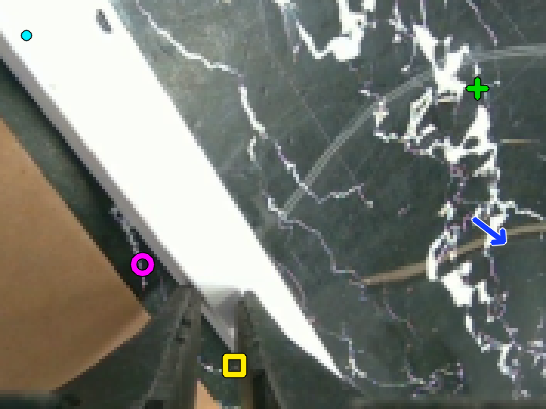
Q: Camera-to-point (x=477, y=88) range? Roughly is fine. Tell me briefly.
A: Somewhere near 222 millimeters.
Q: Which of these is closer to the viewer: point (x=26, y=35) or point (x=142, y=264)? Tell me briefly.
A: That would be point (x=26, y=35).
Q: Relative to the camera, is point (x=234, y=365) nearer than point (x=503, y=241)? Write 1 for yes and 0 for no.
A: 1
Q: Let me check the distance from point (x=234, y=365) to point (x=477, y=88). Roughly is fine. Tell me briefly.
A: About 140 millimeters, straight-line.
